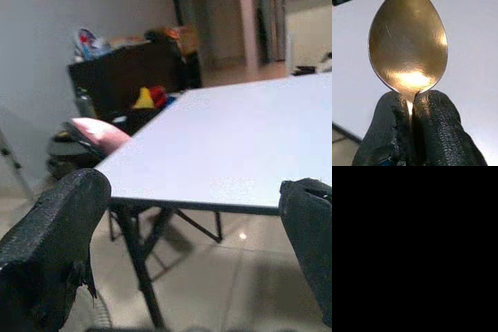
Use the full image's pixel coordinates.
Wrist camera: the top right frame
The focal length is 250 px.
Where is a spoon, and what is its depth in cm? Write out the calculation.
Position in the image: (408, 41)
Endpoints: (379, 9), (439, 80)
Apparent size = sqrt((439 - 379)^2 + (80 - 9)^2) = 93 px
Physical size: about 4.7 cm
Distance = focal length * physical size / apparent size = 250 * 4.7 / 93 = 12.6 cm
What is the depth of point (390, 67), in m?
0.120
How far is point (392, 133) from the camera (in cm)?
6.9
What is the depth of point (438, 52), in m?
0.125
